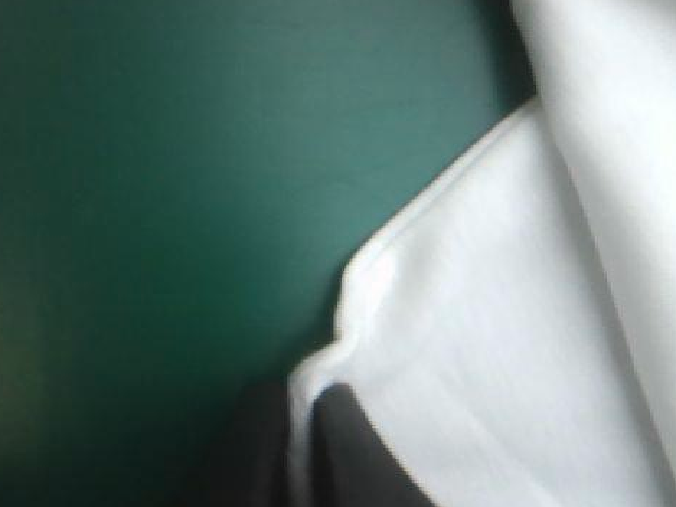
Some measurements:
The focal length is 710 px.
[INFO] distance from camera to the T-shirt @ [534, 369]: 13.0cm
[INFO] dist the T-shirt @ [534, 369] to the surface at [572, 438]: 1.5cm
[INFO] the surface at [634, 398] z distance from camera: 13.4cm
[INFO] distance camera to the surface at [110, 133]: 12.1cm
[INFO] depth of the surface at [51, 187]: 11.9cm
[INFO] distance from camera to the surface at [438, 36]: 13.1cm
